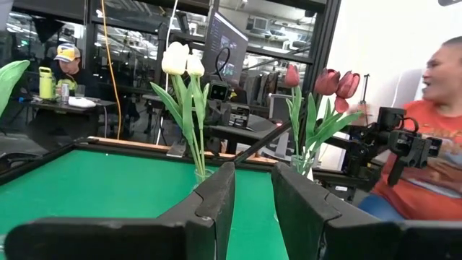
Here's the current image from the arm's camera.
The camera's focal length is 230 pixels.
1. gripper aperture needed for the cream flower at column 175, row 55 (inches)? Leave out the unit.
1.2
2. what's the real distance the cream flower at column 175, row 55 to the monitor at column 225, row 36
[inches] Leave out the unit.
43.0
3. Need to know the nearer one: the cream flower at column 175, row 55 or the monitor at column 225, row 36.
cream flower
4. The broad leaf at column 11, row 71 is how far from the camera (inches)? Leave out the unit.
8.0
